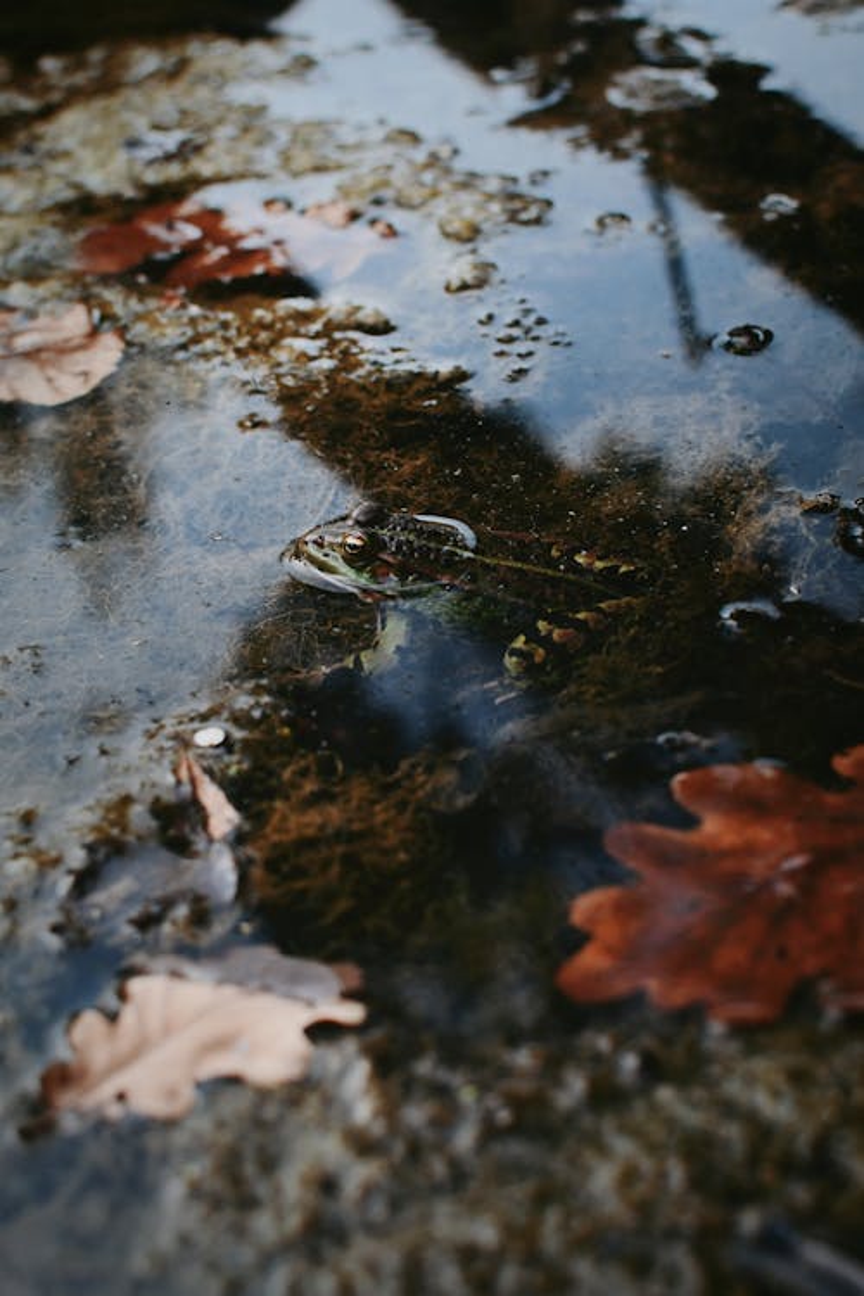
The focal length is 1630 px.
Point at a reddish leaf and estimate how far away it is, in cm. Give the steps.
Pixel: (230, 242)
Opposite edges: (78, 249), (393, 232)
Span in the image = sqrt((393 - 78)**2 + (249 - 232)**2) = 315 px
Physical span ~ 9.2 cm
Distance from the camera = focal length * physical span / span in the image = 1630 * 9.2 / 315 = 47.6 cm
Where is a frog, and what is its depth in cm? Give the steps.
Pixel: (470, 578)
Opposite edges: (291, 543), (633, 605)
Span in the image = sqrt((633 - 291)**2 + (605 - 543)**2) = 348 px
Physical span ~ 7.4 cm
Distance from the camera = focal length * physical span / span in the image = 1630 * 7.4 / 348 = 34.7 cm
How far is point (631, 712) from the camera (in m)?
0.317
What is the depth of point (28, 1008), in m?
0.285
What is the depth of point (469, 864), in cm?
29.7
